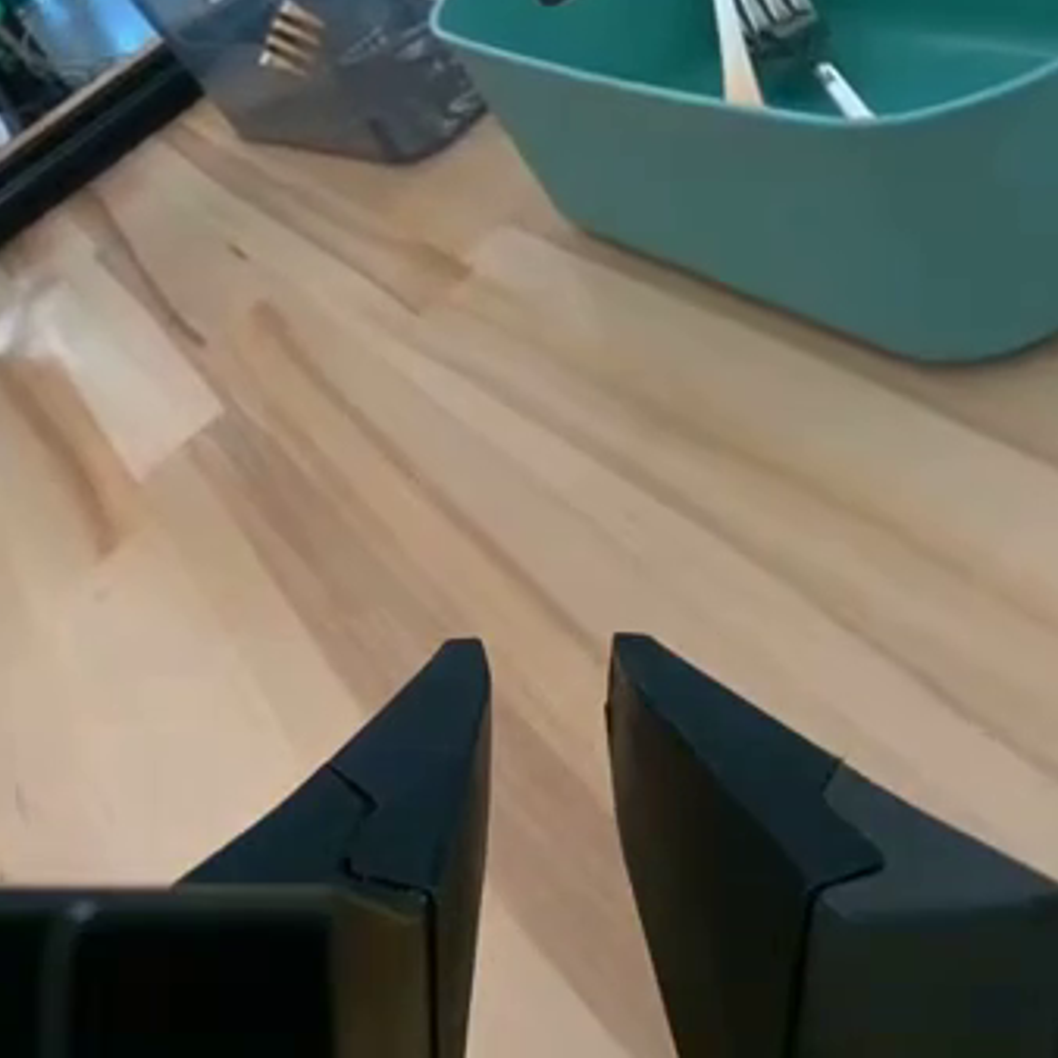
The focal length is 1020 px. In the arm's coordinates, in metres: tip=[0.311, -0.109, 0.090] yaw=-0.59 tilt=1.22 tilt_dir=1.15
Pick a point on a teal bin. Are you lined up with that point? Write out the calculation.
Teal bin: at (806, 198)
Where the gripper would land if it went straight down: (768, 997)
Gap right in the image ~ 0.052 m
Gap up in the image ~ 0.135 m
Image right, in the arm's axes = (cos(yaw), sin(yaw)) = (cos(-0.59), sin(-0.59)) = (0.831, -0.556)
Image up, in the arm's axes = (-sin(yaw), cos(yaw)) = (0.556, 0.831)
Move = gap right * image right + gap up * image up = 0.052 * (0.831, -0.556) + 0.135 * (0.556, 0.831) = (0.118, 0.083) m
New position = tip + move = (0.311, -0.109) + (0.118, 0.083) = (0.429, -0.026) m
Length of the move = sqrt(0.118**2 + 0.083**2) = 0.144 m
Lined up (within 0.02 m)? 0.144 >= 0.02, so no
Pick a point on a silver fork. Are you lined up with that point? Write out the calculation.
Silver fork: at (777, 10)
Where the gripper would land if it went straight down: (768, 997)
Gap right in the image ~ 0.075 m
Gap up in the image ~ 0.281 m
Image right, in the arm's axes = (cos(yaw), sin(yaw)) = (cos(-0.59), sin(-0.59)) = (0.831, -0.556)
Image up, in the arm's axes = (-sin(yaw), cos(yaw)) = (0.556, 0.831)
Move = gap right * image right + gap up * image up = 0.075 * (0.831, -0.556) + 0.281 * (0.556, 0.831) = (0.219, 0.192) m
New position = tip + move = (0.311, -0.109) + (0.219, 0.192) = (0.530, 0.083) m
Length of the move = sqrt(0.219**2 + 0.192**2) = 0.291 m
Lined up (within 0.02 m)? 0.291 >= 0.02, so no
